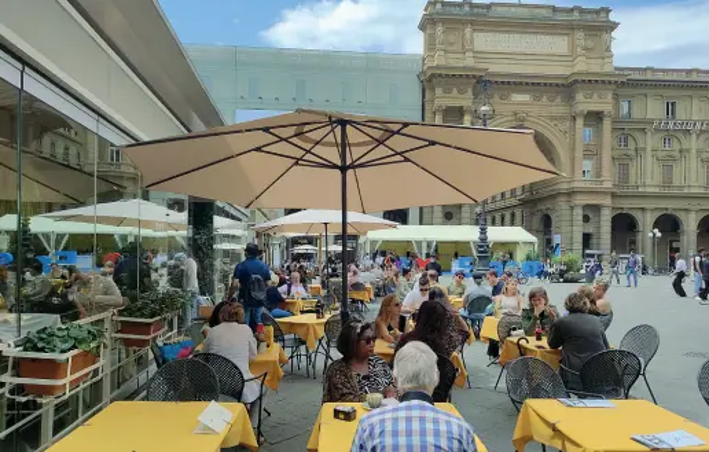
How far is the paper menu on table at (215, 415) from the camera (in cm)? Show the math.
Endpoints: (197, 417), (232, 417)
Real size ≈ 19.3 cm
Size in the image = 232 − 197 = 35 px
Focal length ≈ 590 px
Depth = focal length × real size ÷ size in the image = 590 × 19.3 ÷ 35 = 325.3 cm
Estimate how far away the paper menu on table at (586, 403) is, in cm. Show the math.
Endpoints: (560, 402), (614, 403)
Real size ≈ 35.6 cm
Size in the image = √((614 − 560)² + (403 − 402)²) = 54 px
Depth = focal length × real size ÷ size in the image = 590 × 35.6 ÷ 54 = 389.0 cm
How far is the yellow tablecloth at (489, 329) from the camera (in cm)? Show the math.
Endpoints: (486, 316), (486, 343)
Real size ≈ 36.6 cm
Size in the image = 343 − 316 = 27 px
Depth = focal length × real size ÷ size in the image = 590 × 36.6 ÷ 27 = 799.8 cm
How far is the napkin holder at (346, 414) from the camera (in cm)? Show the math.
Endpoints: (333, 412), (356, 413)
Real size ≈ 13.5 cm
Size in the image = √((356 − 333)² + (413 − 412)²) = 23 px
Depth = focal length × real size ÷ size in the image = 590 × 13.5 ÷ 23 = 346.3 cm
